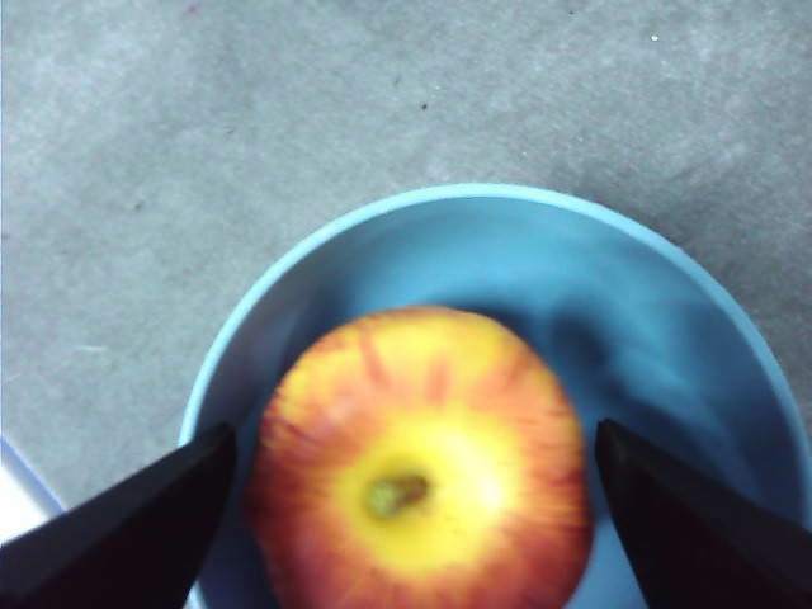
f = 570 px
[request] Vertical misalignment, gripper frame, to the blue bowl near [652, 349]: how much and which way? Use inches.
[reply] 0.5 up
[request] Can you tell me the distance from the gripper's fingers to the apple? Use inches. Leave out the unit.
[reply] 0.8
[request] how far away is the blue bowl from the camera in this shot
Use inches. Leave out the unit.
[reply] 5.3
[request] How far is the blue bowl displaced sideways from the gripper fingers? Use inches.
[reply] 2.1 right
